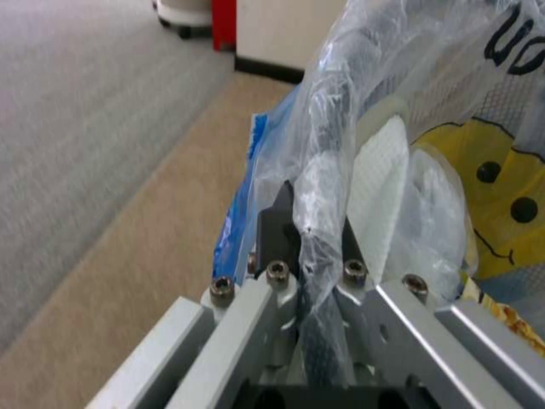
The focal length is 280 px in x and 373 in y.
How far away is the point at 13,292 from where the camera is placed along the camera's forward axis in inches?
17.47

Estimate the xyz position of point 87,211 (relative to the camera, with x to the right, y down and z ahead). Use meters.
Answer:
(-0.386, 0.008, 0.565)

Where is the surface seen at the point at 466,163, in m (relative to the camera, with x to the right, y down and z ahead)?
(0.134, -0.022, 0.189)

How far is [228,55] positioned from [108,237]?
0.85 m

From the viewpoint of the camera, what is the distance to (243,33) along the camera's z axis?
3.272 ft

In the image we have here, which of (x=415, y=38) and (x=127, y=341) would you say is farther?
(x=127, y=341)

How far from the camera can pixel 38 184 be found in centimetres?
60.3

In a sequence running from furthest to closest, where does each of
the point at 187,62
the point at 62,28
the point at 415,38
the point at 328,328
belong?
the point at 62,28
the point at 187,62
the point at 415,38
the point at 328,328

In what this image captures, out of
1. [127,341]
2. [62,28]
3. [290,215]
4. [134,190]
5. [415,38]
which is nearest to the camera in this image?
[290,215]

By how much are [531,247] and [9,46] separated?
1557 millimetres

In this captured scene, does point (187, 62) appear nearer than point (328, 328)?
No

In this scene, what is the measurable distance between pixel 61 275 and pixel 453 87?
58.2 centimetres

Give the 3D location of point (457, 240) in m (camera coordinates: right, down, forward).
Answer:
(0.116, 0.017, 0.172)

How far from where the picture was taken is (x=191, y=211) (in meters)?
0.59

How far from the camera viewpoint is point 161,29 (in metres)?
1.33

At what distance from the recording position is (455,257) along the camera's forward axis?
17.2 centimetres

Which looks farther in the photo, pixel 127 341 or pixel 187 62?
pixel 187 62

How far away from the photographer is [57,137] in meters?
0.72

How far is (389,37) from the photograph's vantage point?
0.13m

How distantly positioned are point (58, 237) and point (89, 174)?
154mm

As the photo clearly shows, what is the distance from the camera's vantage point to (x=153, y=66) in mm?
1053

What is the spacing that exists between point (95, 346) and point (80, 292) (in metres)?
0.09

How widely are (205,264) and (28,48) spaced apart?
1.14 m
